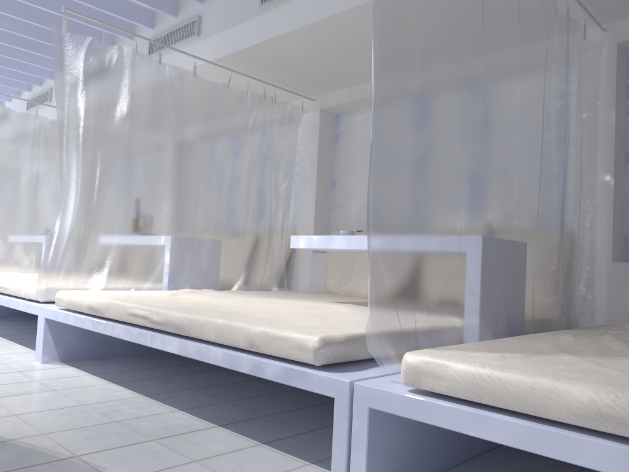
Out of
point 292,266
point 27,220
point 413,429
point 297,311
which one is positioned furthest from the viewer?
point 27,220

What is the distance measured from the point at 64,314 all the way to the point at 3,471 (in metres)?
1.37

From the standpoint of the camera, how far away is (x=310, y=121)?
4531mm

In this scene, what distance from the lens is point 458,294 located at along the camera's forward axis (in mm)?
1877

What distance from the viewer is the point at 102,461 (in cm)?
158

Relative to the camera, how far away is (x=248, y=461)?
5.41 feet

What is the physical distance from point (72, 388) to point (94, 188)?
4.11ft

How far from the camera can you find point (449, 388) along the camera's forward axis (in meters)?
1.26

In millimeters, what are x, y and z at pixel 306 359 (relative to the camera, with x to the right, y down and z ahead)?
(-22, 358, 1585)

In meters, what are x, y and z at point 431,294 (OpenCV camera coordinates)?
(0.38, 0.19, 1.75)

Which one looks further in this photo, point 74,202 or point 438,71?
point 74,202

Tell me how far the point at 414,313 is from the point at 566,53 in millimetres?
1725

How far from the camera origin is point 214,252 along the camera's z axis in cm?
380

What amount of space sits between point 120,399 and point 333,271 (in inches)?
80.4

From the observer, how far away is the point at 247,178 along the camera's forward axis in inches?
159

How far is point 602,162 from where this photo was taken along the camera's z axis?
294 centimetres

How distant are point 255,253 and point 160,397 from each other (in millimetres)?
1823

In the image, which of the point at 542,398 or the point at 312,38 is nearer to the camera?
the point at 542,398

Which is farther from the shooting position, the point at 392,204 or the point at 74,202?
the point at 74,202

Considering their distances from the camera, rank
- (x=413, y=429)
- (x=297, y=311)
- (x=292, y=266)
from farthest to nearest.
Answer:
(x=292, y=266), (x=297, y=311), (x=413, y=429)

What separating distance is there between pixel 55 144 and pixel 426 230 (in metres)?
4.52

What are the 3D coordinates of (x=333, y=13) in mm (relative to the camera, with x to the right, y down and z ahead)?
(108, -1237, 3035)

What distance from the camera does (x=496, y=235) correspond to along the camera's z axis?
6.74 feet
